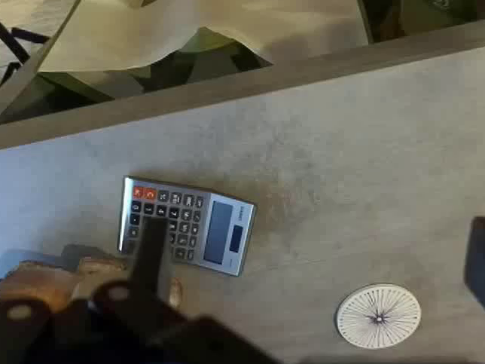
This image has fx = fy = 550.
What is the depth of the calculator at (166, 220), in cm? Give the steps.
Real size ≈ 14.4 cm
Opposite edges: (121, 212), (248, 237)
Size in pixels = √((248 - 121)² + (237 - 212)²) = 129 px
Depth = focal length · real size / size in pixels = 550 · 14.4 / 129 = 61.4 cm
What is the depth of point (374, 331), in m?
0.718
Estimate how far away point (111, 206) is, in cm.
62.3
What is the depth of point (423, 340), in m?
0.729
